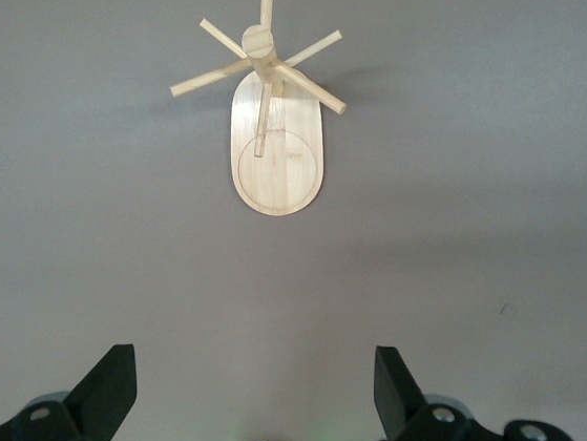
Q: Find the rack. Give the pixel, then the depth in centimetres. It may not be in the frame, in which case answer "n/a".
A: (277, 160), 61.3 centimeters
